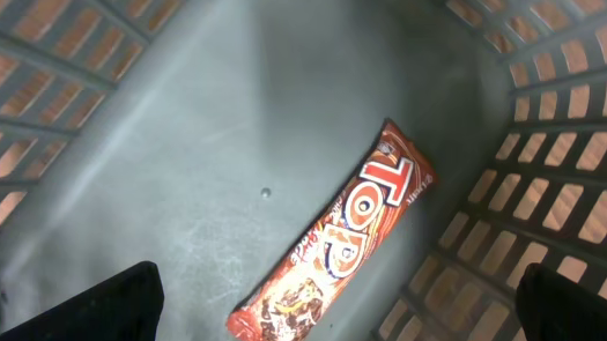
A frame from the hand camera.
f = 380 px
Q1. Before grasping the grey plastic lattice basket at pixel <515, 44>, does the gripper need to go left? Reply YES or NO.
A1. NO

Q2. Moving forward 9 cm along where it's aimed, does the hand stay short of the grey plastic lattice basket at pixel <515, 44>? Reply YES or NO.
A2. YES

